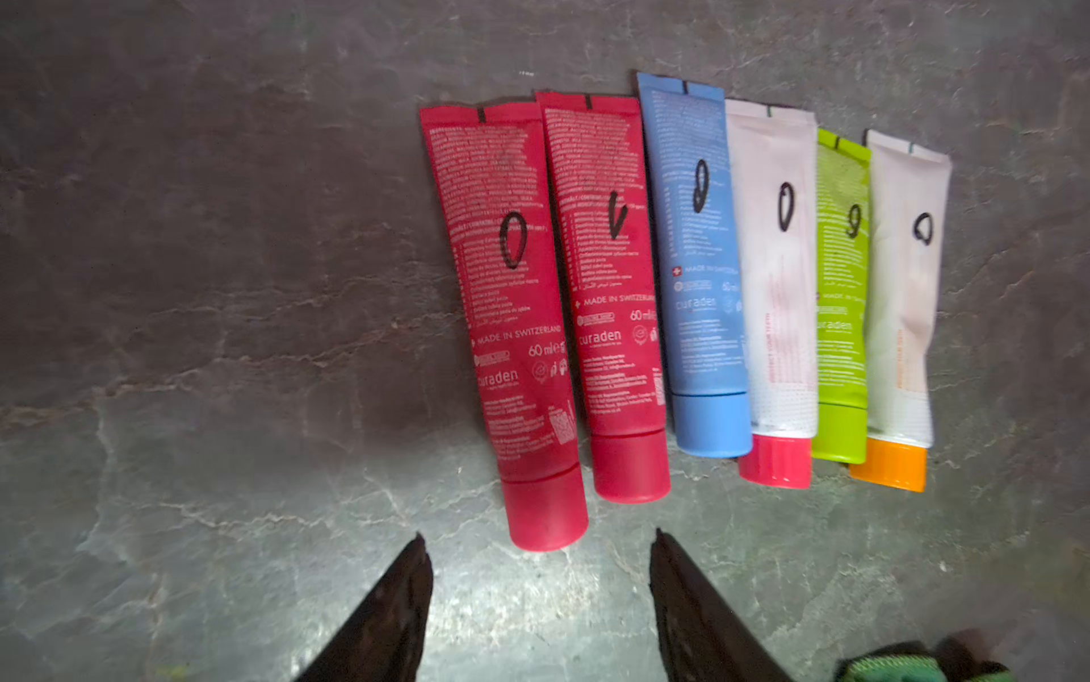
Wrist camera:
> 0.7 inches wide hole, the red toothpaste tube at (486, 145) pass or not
no
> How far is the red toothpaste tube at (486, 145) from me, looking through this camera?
5.4 inches
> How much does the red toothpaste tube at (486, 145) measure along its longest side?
5.9 inches
